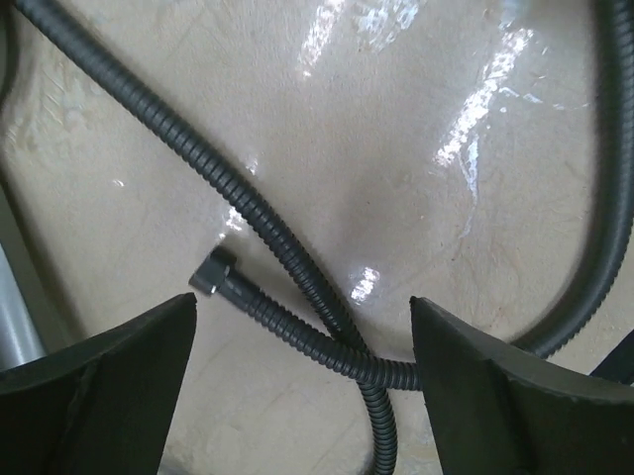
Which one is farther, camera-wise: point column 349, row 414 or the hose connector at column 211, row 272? point column 349, row 414
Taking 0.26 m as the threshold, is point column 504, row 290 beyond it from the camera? No
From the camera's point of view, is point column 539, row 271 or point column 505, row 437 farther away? point column 539, row 271
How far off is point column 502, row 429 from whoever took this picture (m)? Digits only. 0.075
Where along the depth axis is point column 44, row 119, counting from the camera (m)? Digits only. 0.178
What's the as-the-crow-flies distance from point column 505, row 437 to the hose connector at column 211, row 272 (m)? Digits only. 0.146
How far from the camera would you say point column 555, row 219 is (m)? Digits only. 0.178
